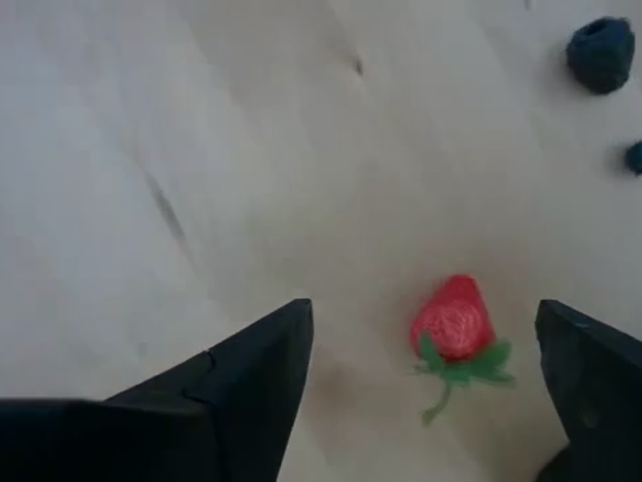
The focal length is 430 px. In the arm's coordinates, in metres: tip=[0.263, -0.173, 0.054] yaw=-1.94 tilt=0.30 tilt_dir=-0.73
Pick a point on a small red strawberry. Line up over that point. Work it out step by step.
Small red strawberry: pixel (460, 350)
Spot straight below the gripper: (393, 285)
Offset right in the picture ≈ 0.022 m
Offset up in the picture ≈ -0.021 m
Picture right, in the arm's axes = (cos(yaw), sin(yaw)) = (cos(-1.94), sin(-1.94)) = (-0.361, -0.933)
Picture up, in the arm's axes = (-sin(yaw), cos(yaw)) = (0.933, -0.361)
Move = offset right × picture right + offset up × picture up = 0.022 × (-0.361, -0.933) + (-0.021) × (0.933, -0.361) = (-0.028, -0.013) m
Target = tip + move = (0.263, -0.173) + (-0.028, -0.013) = (0.235, -0.186) m
Length of the move = √((-0.028)² + (-0.013)²) = 0.031 m
Lined up to begin with (within 0.02 m)? 0.031 ≥ 0.02, so no
